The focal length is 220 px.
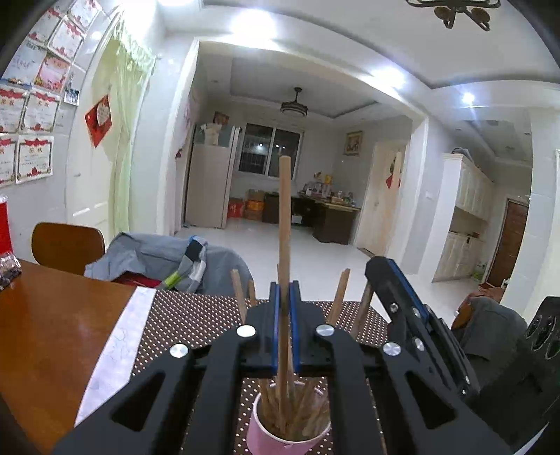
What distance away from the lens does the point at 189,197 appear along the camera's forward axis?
3201 mm

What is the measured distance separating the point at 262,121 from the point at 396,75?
9.468 ft

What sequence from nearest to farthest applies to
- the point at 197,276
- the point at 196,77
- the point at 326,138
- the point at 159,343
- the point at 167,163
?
1. the point at 159,343
2. the point at 197,276
3. the point at 167,163
4. the point at 196,77
5. the point at 326,138

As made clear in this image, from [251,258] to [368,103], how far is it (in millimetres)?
2931

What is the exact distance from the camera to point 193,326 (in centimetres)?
37.3

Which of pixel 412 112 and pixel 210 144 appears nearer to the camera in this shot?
pixel 412 112

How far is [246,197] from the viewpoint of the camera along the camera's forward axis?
439.9 cm

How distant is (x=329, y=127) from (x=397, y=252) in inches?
120.49

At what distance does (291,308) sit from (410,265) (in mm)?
3260

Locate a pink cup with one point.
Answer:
(260, 435)

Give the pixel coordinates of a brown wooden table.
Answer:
(52,332)

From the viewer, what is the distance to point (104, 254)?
51.8 cm

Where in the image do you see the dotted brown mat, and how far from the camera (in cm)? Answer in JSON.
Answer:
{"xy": [196, 315], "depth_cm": 40.6}

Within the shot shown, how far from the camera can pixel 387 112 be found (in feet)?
8.778

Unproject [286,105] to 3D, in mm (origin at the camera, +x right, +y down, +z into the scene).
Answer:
(64, -1982, 2892)

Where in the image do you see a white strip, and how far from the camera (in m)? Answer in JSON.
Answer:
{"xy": [118, 350], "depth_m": 0.245}

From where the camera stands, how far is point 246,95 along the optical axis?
3.366 meters

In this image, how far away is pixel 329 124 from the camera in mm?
4202

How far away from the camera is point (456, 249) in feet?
8.443

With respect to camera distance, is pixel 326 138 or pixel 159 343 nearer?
pixel 159 343

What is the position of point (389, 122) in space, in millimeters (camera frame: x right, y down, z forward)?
(1751, -1809, 2844)
